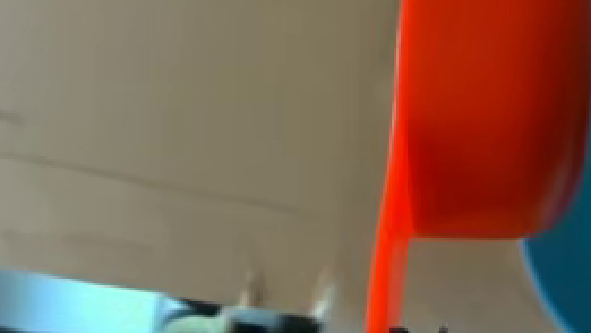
Query: In this photo, does pixel column 35, row 155 lie less than 600 mm from the point the shot was taken from?
Result: nope
Query: In this photo, does pixel column 204, row 148 lie less than 400 mm from the point the shot was taken from?
Result: nope
Query: In this photo, does pixel column 279, row 229 lie less than 2000 mm from the point the shot was taken from?
Result: yep
Query: In this photo, does pixel column 37, row 121 lie less than 700 mm from the point the shot was taken from?
Result: nope
Query: In this photo, does pixel column 336, row 248 lie less than 1800 mm from the point the shot was taken from?
Result: yep
Query: In this photo, does pixel column 304, row 214 lie less than 400 mm from the point the shot was taken from?
Result: nope
